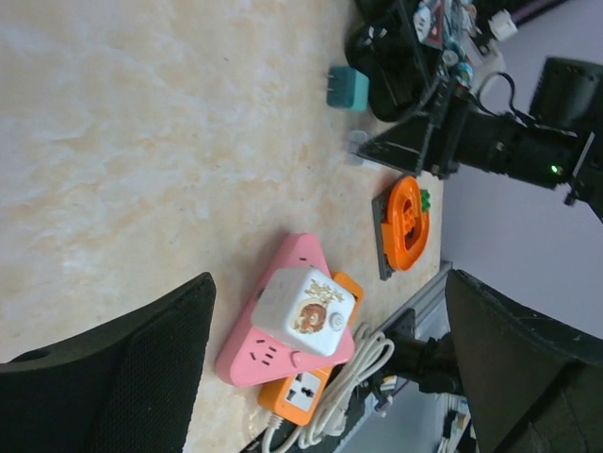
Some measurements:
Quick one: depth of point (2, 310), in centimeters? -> 23.1 centimeters
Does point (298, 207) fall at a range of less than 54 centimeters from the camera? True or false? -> true
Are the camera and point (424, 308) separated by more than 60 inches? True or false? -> false
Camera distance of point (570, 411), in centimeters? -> 6.8 centimeters
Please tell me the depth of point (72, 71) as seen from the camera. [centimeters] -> 24.1 centimeters
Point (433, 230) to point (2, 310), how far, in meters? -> 0.670 meters
